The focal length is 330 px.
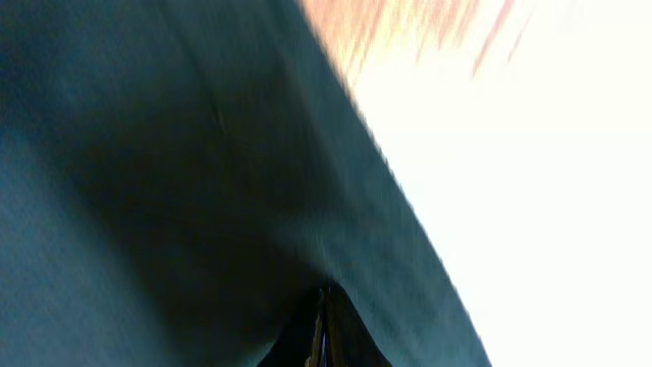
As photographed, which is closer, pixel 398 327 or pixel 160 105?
pixel 160 105

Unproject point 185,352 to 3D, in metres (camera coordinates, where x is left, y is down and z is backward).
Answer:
(0.039, 0.049, -0.094)

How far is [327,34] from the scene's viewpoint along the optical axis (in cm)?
7.4

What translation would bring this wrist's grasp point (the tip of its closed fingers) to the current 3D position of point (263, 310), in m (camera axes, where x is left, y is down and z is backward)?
(0.017, 0.002, 0.001)

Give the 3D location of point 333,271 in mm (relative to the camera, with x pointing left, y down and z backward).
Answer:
(-3, 25, -93)

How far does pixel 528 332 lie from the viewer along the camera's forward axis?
0.115 meters

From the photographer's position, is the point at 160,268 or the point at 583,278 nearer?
the point at 160,268

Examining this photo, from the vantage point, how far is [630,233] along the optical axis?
0.107 metres

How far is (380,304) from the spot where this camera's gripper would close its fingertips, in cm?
1.8

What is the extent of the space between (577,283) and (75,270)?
151 mm

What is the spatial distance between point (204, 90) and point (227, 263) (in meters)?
0.045

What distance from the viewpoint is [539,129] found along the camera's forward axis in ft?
0.295

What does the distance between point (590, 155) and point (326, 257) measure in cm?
8.2

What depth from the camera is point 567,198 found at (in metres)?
0.099

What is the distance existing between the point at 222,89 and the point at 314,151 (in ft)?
0.084

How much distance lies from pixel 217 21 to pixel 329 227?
5.6 centimetres

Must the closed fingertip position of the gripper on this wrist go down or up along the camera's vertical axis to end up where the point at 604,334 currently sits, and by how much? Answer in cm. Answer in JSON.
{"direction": "down", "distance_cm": 2.2}

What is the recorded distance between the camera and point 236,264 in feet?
0.292

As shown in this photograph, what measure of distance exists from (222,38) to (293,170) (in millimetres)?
34

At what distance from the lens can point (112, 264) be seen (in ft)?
0.273

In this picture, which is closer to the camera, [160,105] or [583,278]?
[160,105]

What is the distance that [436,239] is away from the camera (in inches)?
3.80

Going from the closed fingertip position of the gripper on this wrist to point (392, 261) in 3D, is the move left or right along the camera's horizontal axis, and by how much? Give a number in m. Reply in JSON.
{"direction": "right", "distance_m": 0.021}

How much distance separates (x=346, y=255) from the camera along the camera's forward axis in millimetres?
93

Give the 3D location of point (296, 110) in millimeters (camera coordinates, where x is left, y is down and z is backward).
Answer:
(6, -17, -78)
